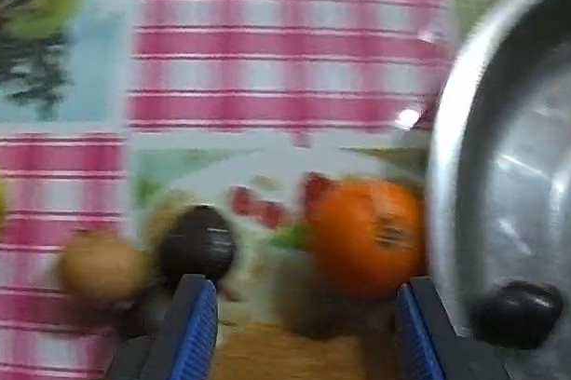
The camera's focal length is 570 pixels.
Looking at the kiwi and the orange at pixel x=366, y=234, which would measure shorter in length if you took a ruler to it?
kiwi
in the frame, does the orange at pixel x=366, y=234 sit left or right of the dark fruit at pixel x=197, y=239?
right
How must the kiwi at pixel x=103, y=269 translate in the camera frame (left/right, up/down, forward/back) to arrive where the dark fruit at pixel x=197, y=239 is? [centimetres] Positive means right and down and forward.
[2.7, -0.8, 1.0]
